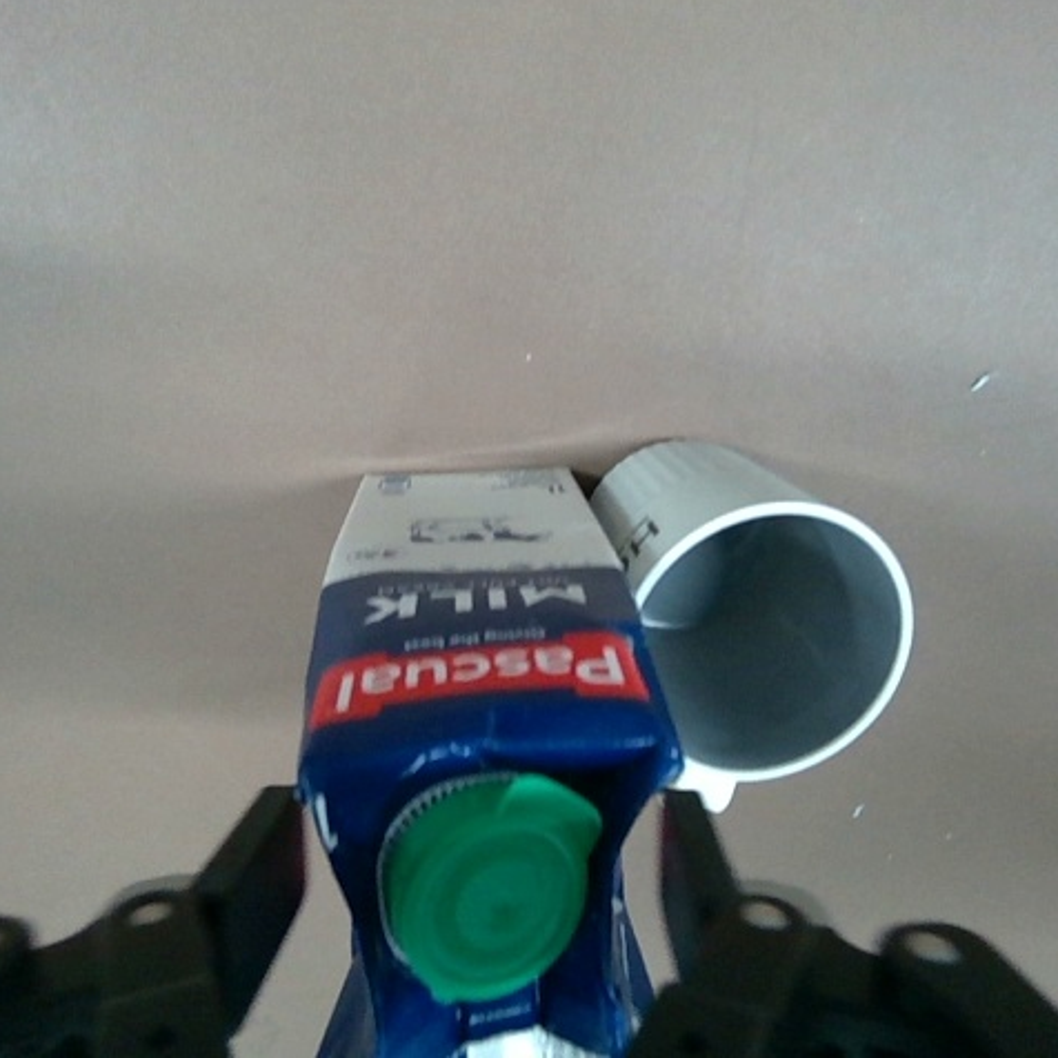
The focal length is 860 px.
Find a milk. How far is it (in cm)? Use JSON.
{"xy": [474, 639], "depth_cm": 16.6}
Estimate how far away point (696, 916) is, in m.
0.12
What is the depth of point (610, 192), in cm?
28.0
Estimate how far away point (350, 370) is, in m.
0.29
